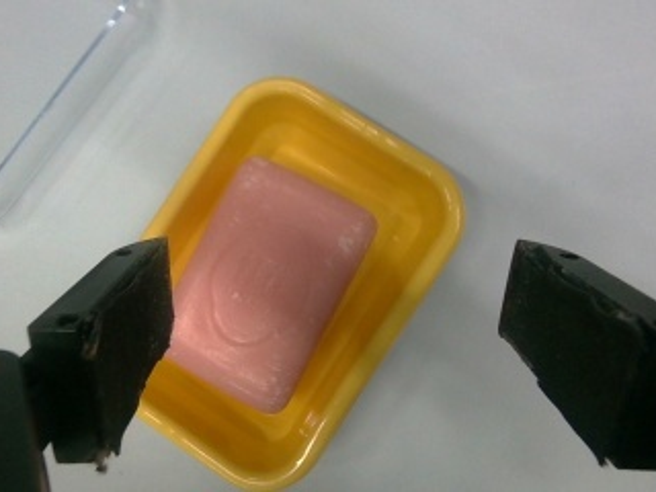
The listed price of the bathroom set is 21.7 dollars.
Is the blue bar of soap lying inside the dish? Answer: The soap is pink, and it is inside.
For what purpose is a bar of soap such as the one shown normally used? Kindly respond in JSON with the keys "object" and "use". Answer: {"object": "bar of soap", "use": "washing the hands and body"}
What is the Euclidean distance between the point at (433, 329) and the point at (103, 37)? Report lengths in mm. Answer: 192 mm.
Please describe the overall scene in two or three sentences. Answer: A pink bar of soap lies in a glossy yellow dish on a pale, plain surface. Dark gripper jaws extend in from the left and right edges of the view. Part of a clear, transparent object is visible in the upper left corner.
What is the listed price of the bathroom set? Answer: The listed price of the bathroom set is 21.7 dollars.
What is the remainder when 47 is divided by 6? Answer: The remainder is 5.
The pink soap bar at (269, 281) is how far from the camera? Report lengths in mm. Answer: 145 mm.
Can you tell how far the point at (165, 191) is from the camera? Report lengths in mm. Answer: 188 mm.
